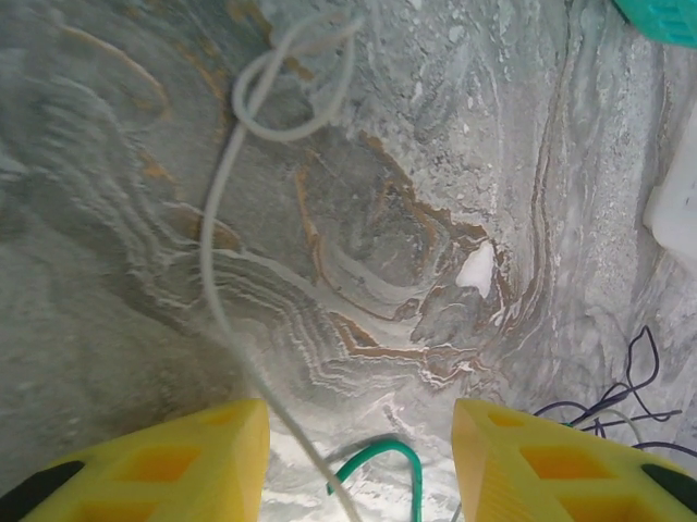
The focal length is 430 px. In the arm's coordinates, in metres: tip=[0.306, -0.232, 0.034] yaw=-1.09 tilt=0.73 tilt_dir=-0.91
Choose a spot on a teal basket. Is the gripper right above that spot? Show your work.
Teal basket: at (667, 21)
Going straight down, the gripper lands at: (308, 382)
Error right in the image ≈ 0.133 m
Error up in the image ≈ 0.093 m
Image right, in the arm's axes = (cos(yaw), sin(yaw)) = (cos(-1.09), sin(-1.09)) = (0.462, -0.887)
Image up, in the arm's axes = (-sin(yaw), cos(yaw)) = (0.887, 0.462)
Move = error right * image right + error up * image up = 0.133 * (0.462, -0.887) + 0.093 * (0.887, 0.462) = (0.144, -0.075) m
Goal = tip + move = (0.306, -0.232) + (0.144, -0.075) = (0.450, -0.307) m
Length of the move = sqrt(0.144^2 + (-0.075)^2) = 0.162 m
Lined up (within 0.02 m)? 0.162 >= 0.02, so no
